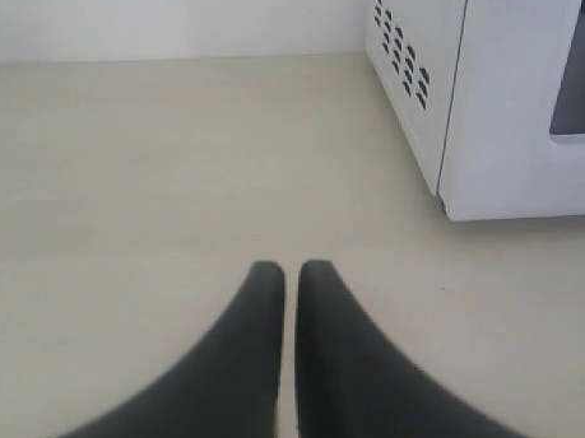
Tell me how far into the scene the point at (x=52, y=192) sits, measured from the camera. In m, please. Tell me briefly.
From the lens, the point at (x=52, y=192) is about 0.452 m away.
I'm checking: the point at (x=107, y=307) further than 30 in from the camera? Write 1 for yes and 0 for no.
0
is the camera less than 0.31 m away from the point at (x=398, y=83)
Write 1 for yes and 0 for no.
0
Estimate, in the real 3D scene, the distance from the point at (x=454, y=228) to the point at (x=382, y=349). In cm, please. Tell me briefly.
Measured in 3D, the distance from the point at (x=454, y=228) to the point at (x=382, y=349) is 33.0 cm.
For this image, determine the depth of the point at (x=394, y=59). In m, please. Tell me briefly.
Relative to the camera, the point at (x=394, y=59) sits at a depth of 0.483 m.
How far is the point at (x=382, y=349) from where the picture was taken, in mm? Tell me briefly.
From the viewpoint of this photo, the point at (x=382, y=349) is 86 mm away.
